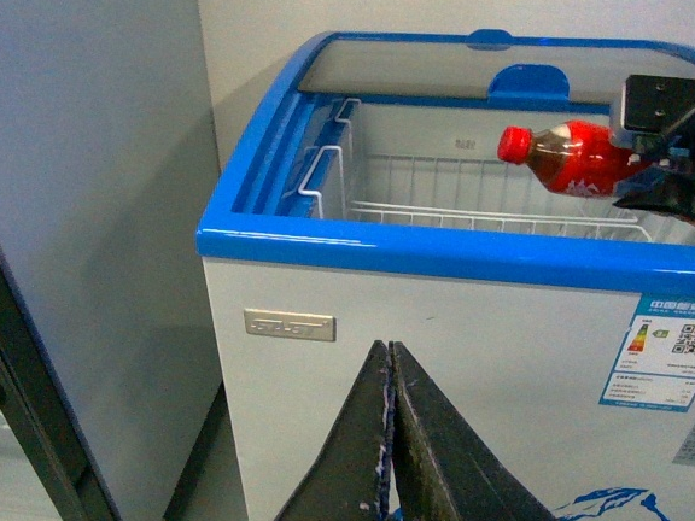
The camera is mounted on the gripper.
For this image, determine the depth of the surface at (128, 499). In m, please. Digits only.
0.699

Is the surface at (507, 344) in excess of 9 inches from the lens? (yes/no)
Yes

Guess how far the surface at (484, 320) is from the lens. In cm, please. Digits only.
34.0

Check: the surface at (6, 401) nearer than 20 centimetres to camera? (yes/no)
No

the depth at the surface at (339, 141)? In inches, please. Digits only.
23.5

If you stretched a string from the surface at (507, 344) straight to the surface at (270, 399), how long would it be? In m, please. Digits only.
0.202

